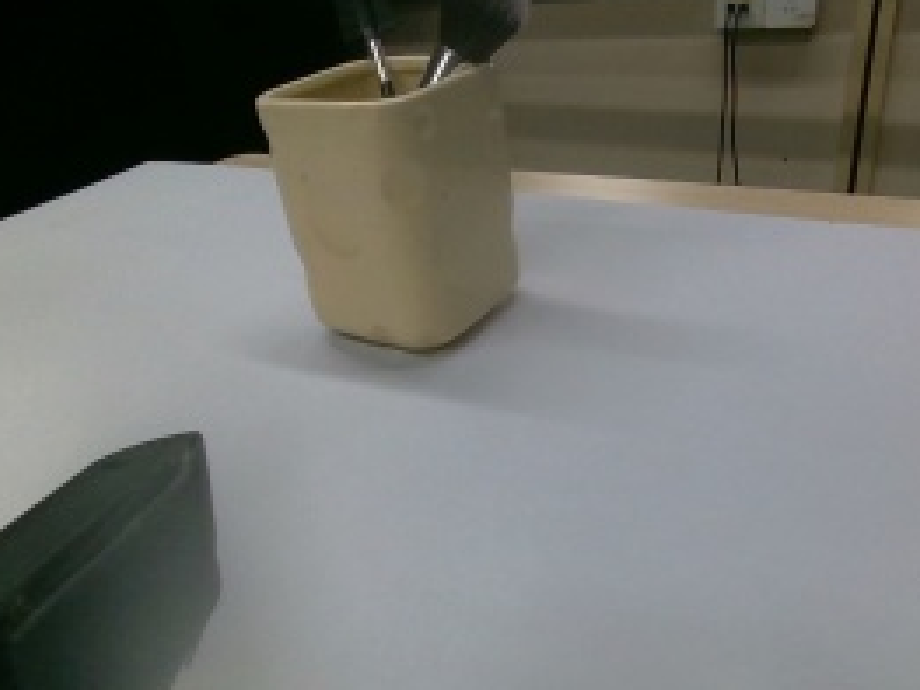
- What would you say the width of the cup is?
[A] 3.9 in
[B] 8.4 in
[C] 1.8 in
[D] 18.3 in
- A
- What's the camera depth reading for the makeup brush seen at [473, 33]?
[A] 17.9 in
[B] 41.3 in
[C] 27.2 in
[D] 11.8 in
- D
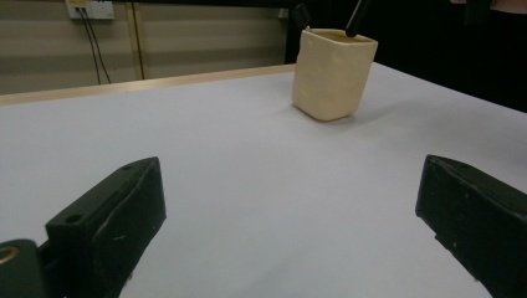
- What would you say the width of the beige cup is?
[A] 2.6 in
[B] 5.6 in
[C] 3.8 in
[D] 8.1 in
- C
- What's the camera depth reading for the beige cup?
[A] 26.9 in
[B] 12.8 in
- B
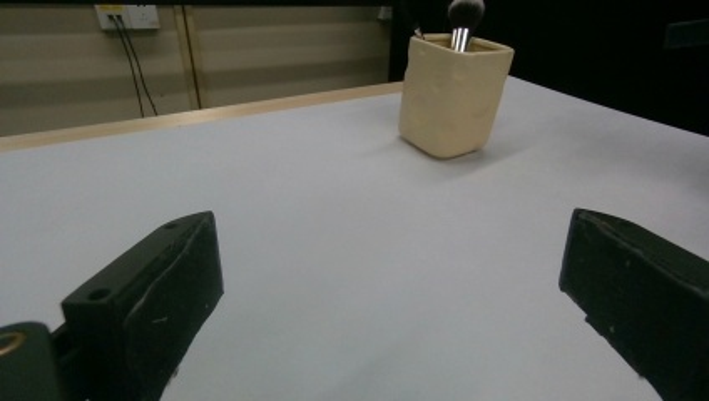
- What's the camera depth reading for the beige cup?
[A] 22.9 in
[B] 40.3 in
[C] 7.4 in
[D] 13.0 in
- D
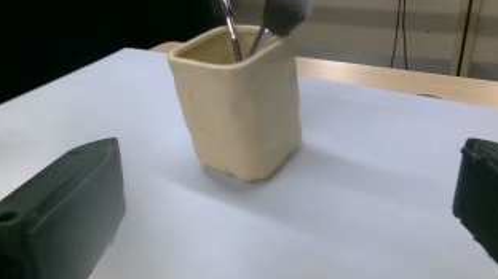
- What's the camera depth reading for the cup?
[A] 5.5 in
[B] 9.6 in
- B
